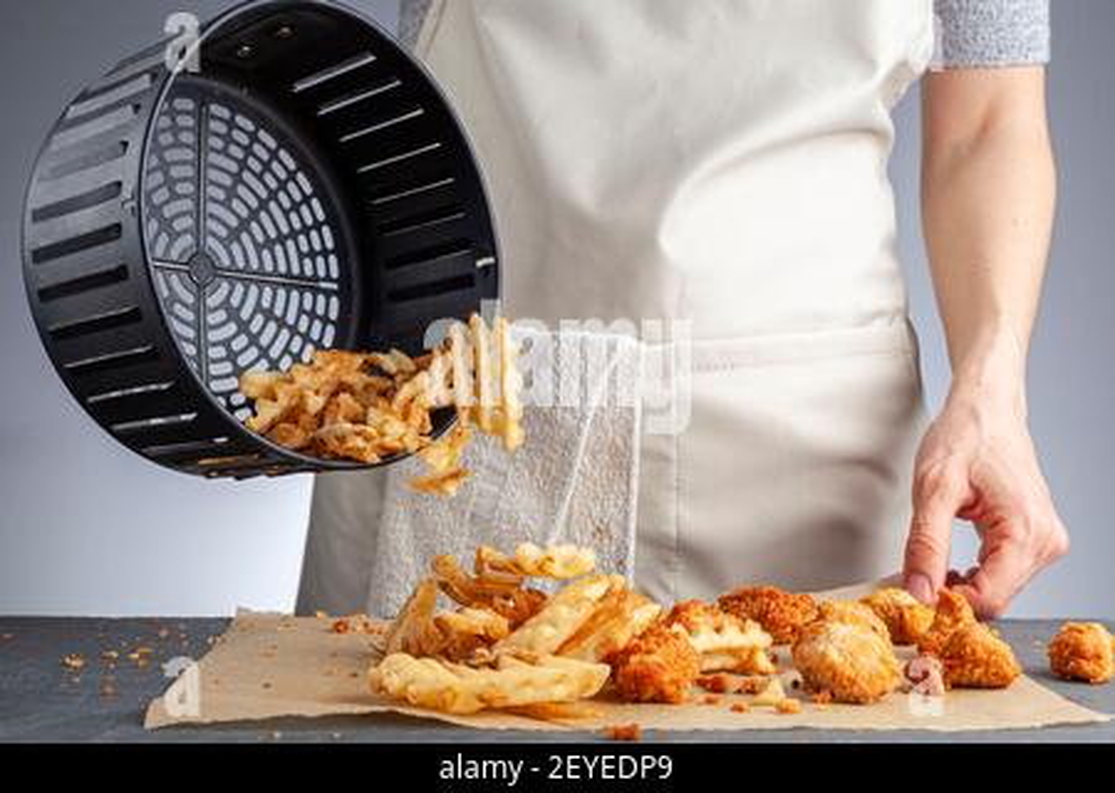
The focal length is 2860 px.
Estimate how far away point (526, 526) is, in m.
1.837
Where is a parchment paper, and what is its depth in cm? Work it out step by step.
Location: (338, 687)
Endpoints: (152, 702), (1103, 717)
Span in the image = √((1103 - 152)² + (717 - 702)²) = 951 px
Physical span ≈ 49.8 cm
Distance from the camera = focal length × physical span / span in the image = 2860 × 49.8 / 951 = 149.8 cm
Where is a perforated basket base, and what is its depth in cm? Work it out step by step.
Location: (244, 239)
Endpoints: (204, 78), (249, 412)
Span in the image = √((249 - 204)² + (412 - 78)²) = 337 px
Physical span ≈ 18.7 cm
Distance from the camera = focal length × physical span / span in the image = 2860 × 18.7 / 337 = 158.7 cm
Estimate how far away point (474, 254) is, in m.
1.613
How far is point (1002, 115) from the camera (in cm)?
196.9
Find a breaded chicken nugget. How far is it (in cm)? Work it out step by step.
Location: (846, 660)
Endpoints: (794, 643), (900, 680)
Span in the image = √((900 - 794)² + (680 - 643)²) = 112 px
Physical span ≈ 5.8 cm
Distance from the camera = focal length × physical span / span in the image = 2860 × 5.8 / 112 = 148.1 cm
